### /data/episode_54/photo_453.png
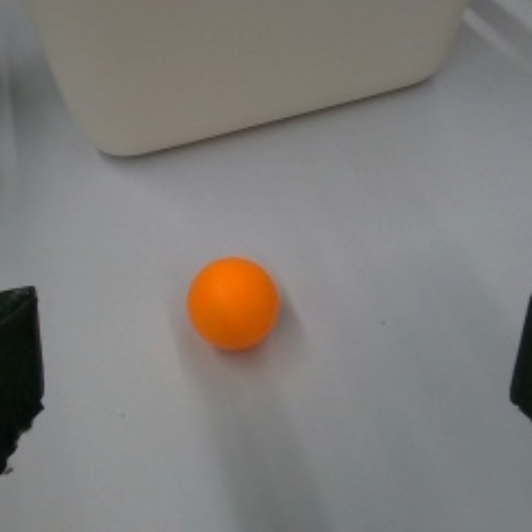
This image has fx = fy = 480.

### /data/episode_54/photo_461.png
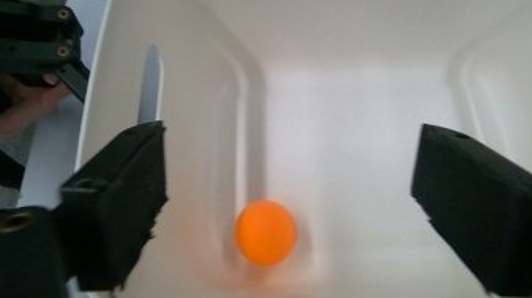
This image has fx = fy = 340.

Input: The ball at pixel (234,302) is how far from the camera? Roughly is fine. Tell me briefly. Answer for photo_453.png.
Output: Its depth is about 196 mm.
